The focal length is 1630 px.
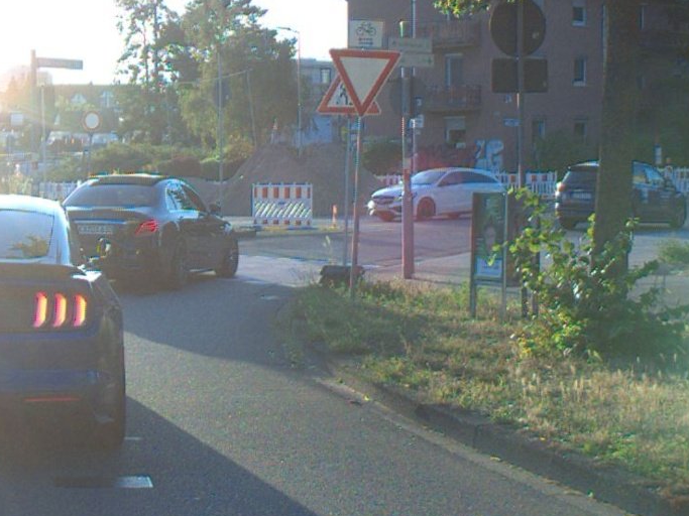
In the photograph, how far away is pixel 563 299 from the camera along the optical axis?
13.4 meters

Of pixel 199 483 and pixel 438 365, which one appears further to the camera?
pixel 438 365

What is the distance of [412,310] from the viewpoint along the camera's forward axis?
1693 centimetres

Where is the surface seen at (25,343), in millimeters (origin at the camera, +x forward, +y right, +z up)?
(7951, -1561, -400)

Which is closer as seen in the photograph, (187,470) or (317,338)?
(187,470)

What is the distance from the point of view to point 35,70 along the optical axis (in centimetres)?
2994

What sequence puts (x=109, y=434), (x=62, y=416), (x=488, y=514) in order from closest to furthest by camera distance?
(x=488, y=514), (x=62, y=416), (x=109, y=434)

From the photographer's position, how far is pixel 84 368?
8.10 meters

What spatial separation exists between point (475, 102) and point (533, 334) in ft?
197

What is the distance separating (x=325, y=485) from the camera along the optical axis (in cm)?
815

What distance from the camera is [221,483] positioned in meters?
8.30

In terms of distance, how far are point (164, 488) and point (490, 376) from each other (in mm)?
3696

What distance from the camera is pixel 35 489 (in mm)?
7960

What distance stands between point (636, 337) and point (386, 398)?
9.51 feet

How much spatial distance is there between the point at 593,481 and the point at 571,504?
1.29 ft

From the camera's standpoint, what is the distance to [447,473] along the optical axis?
851 cm

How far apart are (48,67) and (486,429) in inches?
870

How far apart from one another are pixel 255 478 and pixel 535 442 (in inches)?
60.6

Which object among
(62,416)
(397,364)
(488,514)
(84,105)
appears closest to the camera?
(488,514)

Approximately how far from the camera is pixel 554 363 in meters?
12.4

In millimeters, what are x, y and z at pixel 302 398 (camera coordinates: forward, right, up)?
(11296, -293, -920)

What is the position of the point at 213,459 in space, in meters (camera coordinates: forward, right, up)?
(8.95, -0.72, -1.05)

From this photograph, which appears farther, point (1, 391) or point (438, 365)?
point (438, 365)
